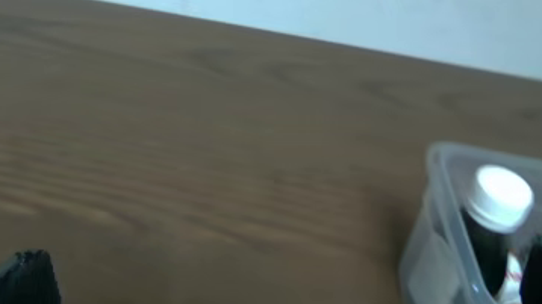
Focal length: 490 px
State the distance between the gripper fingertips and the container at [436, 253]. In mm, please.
208mm.
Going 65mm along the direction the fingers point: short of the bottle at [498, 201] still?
Yep.
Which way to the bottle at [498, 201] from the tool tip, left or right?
Right.
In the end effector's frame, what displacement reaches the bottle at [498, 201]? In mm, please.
113mm to the right, 86mm down, 131mm forward.
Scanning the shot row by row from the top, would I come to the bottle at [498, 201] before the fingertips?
Yep.
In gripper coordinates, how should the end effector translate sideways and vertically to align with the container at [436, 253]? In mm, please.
89mm to the right, 127mm down.
